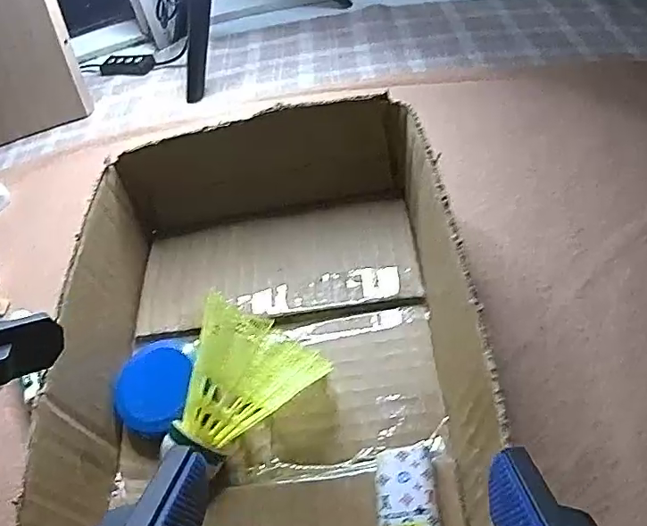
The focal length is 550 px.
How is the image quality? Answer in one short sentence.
The image is fairly bright but a little soft and grainy.
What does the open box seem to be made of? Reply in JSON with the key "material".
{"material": "cardboard"}
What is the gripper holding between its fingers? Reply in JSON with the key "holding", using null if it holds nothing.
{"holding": null}
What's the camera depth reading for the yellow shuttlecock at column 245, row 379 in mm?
207 millimeters
